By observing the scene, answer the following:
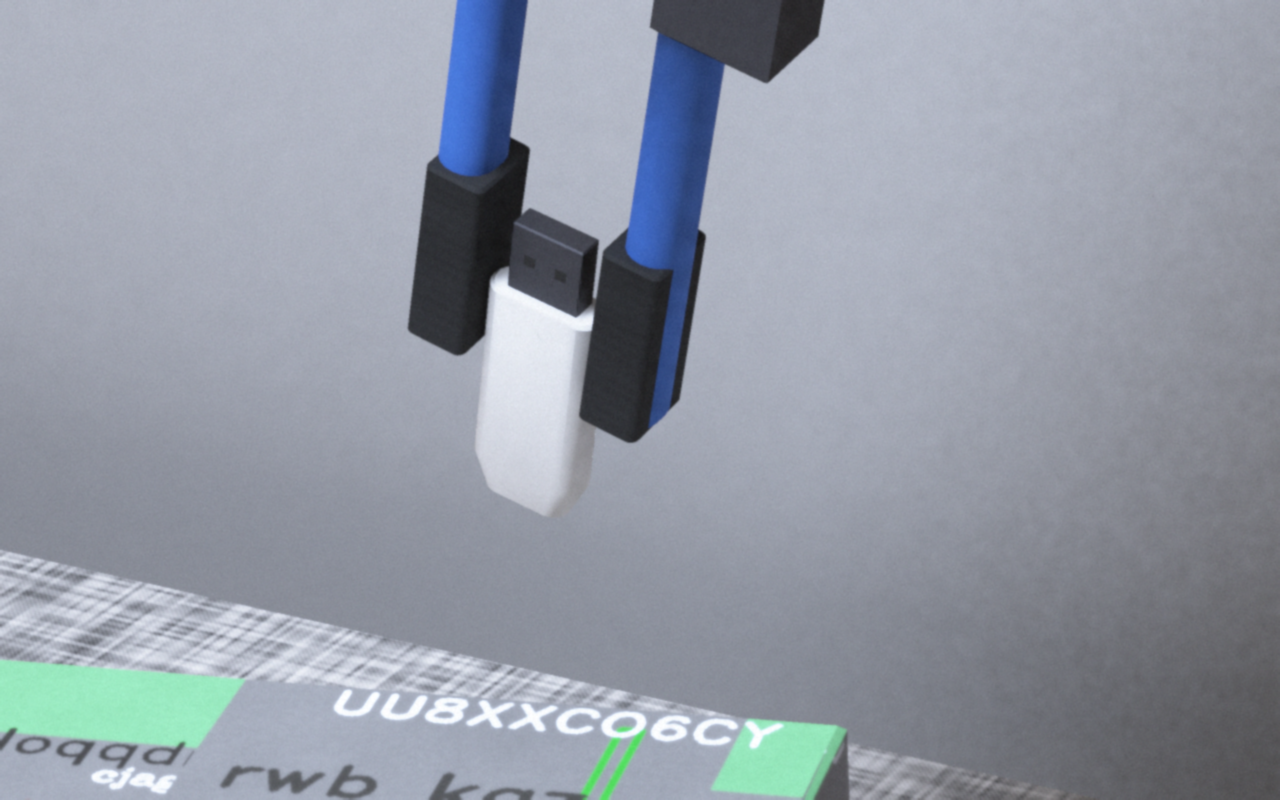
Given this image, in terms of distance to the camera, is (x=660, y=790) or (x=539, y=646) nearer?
(x=660, y=790)

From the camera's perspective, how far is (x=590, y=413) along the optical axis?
807 mm

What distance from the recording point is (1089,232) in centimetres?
102.8

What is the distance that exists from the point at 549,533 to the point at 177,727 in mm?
534

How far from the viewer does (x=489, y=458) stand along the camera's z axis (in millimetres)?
829

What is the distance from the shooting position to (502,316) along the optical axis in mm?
811

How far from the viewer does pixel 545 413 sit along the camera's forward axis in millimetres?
817

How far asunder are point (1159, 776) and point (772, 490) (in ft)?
0.306

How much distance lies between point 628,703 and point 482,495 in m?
0.087

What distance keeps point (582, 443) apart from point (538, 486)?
11 mm

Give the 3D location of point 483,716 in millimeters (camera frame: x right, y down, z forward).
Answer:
(-16, 33, 587)

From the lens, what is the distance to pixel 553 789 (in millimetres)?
571

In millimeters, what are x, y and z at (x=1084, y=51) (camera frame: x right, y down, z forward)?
(80, -63, 1014)

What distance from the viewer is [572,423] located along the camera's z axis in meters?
0.816

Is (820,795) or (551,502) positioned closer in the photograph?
(820,795)

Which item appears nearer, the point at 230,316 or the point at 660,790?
the point at 660,790

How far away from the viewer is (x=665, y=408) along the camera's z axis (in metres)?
0.810

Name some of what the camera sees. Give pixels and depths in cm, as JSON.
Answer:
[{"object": "USB stick", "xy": [538, 368], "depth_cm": 81.3}]
